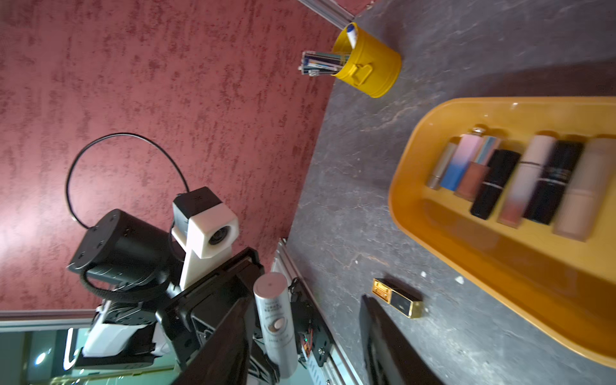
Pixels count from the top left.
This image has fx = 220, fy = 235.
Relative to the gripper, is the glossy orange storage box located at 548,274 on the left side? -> No.
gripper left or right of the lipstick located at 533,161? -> Left.
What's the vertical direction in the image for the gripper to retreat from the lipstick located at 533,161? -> Down.
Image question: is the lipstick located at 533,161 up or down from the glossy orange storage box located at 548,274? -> Up.
